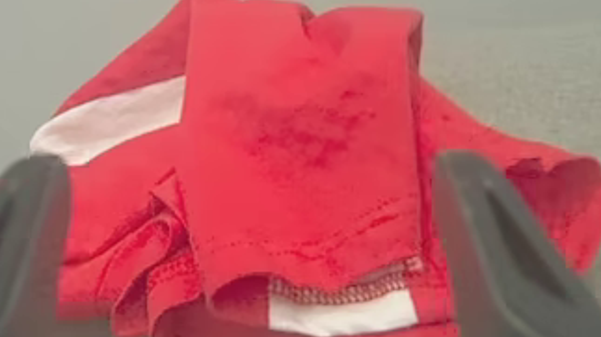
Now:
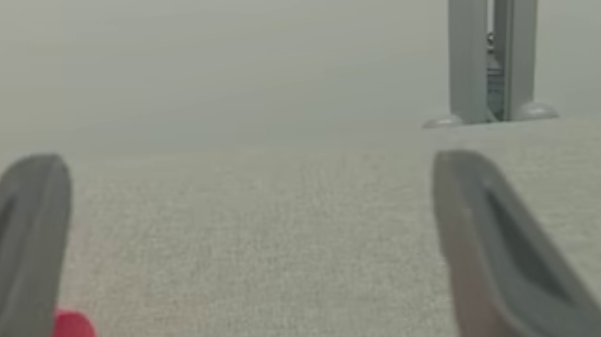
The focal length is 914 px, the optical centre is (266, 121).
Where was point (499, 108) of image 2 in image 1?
out of view
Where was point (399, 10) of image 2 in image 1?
out of view
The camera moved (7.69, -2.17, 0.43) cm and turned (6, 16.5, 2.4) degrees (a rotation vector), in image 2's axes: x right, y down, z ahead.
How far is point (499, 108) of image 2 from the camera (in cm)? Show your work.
In image 1: out of view, so can't triangulate
Depth by eye ≈ 77.9 cm
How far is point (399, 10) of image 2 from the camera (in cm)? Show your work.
In image 1: out of view, so can't triangulate
Depth by eye ≈ 73.2 cm
